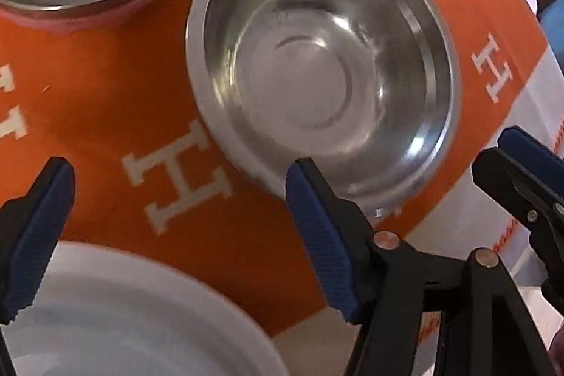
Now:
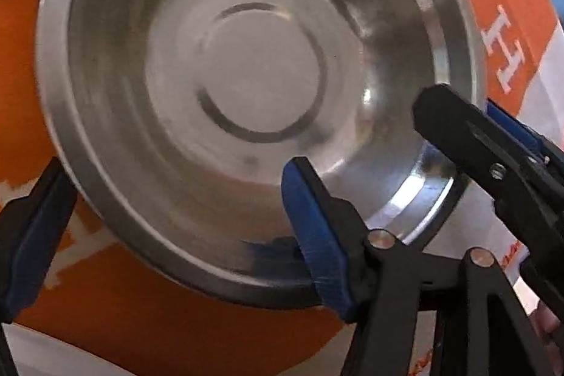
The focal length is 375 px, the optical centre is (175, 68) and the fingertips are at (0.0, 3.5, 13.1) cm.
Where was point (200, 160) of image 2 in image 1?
[268, 139]
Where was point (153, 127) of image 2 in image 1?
[240, 116]
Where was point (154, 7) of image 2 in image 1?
[237, 38]
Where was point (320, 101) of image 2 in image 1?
[347, 103]
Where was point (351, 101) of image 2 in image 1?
[369, 103]
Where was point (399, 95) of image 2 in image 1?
[404, 99]
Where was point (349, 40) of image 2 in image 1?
[368, 61]
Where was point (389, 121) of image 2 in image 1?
[397, 116]
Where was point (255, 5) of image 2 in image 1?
[302, 37]
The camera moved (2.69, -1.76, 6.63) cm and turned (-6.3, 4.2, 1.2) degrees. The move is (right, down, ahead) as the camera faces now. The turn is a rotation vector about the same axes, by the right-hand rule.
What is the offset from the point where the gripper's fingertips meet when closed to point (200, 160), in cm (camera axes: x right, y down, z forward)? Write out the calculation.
Match in image 1: (268, 139)
Lens distortion: small
With the camera's turn undone = (268, 139) rotated by (6.3, -4.2, -1.2) degrees = (239, 95)
Shift in y = 95 - 160 = -65 px
Pixels from centre = 95 - 68 = 27 px
Depth = (focal length * move down - pixels from centre * move ahead) / shift = (375 * (-1.76) - 27 * 6.63) / (-65) = (-660 - 179.01) / (-65) = -839.01 / (-65) = 12.9 cm
Right of the camera = (x - centre x) * depth / focal length = (200 - 175) * 12.9 / 375 = 0.9 cm
Down from the camera = (y - centre y) * depth / focal length = (160 - 68) * 12.9 / 375 = 3.2 cm
Offset = (right, down, depth) - fingertips = (0.9, 3.2, 12.9) - (0.0, 3.5, 13.1) = (0.9, -0.3, -0.2) cm
Between the fingers? yes
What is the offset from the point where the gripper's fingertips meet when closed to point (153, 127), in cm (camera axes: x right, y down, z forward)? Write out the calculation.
Match in image 1: (240, 116)
Lens distortion: small
With the camera's turn undone = (240, 116) rotated by (6.3, -4.2, -1.2) degrees = (212, 73)
Shift in x = 212 - 153 = 59 px
Pixels from centre = 212 - 175 = 37 px
Depth = (focal length * move right - pixels from centre * move ahead) / shift = (375 * 2.69 - 37 * 6.63) / 59 = (1008.75 - 245.31) / 59 = 763.44 / 59 = 12.9 cm
Right of the camera = (x - centre x) * depth / focal length = (153 - 175) * 12.9 / 375 = -0.8 cm
Down from the camera = (y - centre y) * depth / focal length = (127 - 68) * 12.9 / 375 = 2.0 cm
Offset = (right, down, depth) - fingertips = (-0.8, 2.0, 12.9) - (0.0, 3.5, 13.1) = (-0.8, -1.5, -0.2) cm
Between the fingers? maybe
